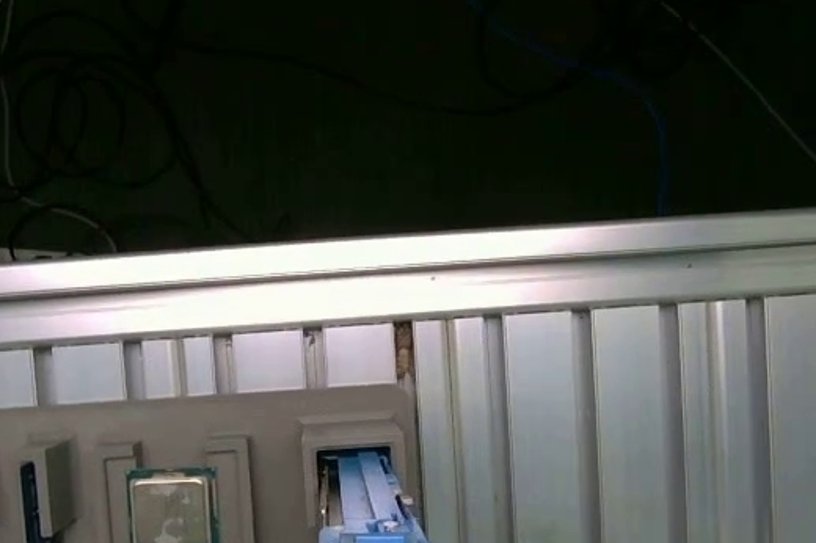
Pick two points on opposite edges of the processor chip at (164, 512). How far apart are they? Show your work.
True size ≈ 3.5 cm
Edge pixels: (131, 514), (214, 510)
Apparent size = √((214 − 131)² + (514 − 510)²) = 83 px
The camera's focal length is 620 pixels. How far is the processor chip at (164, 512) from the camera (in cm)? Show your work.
Depth = focal length × true size / apparent size = 620 × 3.5 / 83 = 26.1 cm
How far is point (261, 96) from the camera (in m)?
1.086
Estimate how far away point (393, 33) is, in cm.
108.5
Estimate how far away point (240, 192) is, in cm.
109.3
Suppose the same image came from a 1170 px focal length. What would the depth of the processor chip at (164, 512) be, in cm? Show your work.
Depth = focal length × true size / apparent size = 1170 × 3.5 / 83 = 49.3 cm
